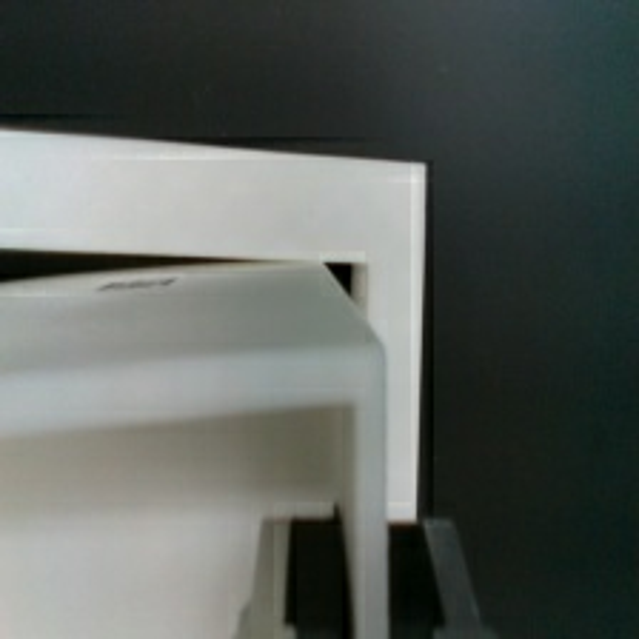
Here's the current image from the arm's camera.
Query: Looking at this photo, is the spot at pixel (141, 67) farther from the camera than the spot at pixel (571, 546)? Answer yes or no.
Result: No.
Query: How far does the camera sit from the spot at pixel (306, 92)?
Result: 0.180 metres.
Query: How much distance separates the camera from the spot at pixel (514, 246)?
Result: 0.197 metres.
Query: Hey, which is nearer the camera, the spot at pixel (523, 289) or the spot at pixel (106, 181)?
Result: The spot at pixel (106, 181).
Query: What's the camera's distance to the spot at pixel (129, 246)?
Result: 0.145 metres.
